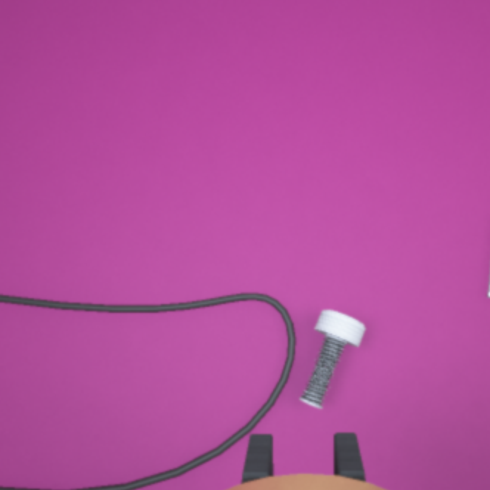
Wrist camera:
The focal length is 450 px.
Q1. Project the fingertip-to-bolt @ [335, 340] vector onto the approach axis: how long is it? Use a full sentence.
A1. Looking down the gripper's axis, the fingertips are behind the bolt @ [335, 340] by 128 millimetres.

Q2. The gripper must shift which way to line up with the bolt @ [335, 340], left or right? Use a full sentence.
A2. The side of the gripper that the bolt @ [335, 340] is on is the right.

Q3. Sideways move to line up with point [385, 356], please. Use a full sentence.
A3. Centering the tool tip on point [385, 356] calls for a sideways translation of 57 millimetres right.

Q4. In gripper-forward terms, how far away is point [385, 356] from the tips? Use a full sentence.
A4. In the pointing direction, the distance still to close between the jaws and point [385, 356] is 143 millimetres.

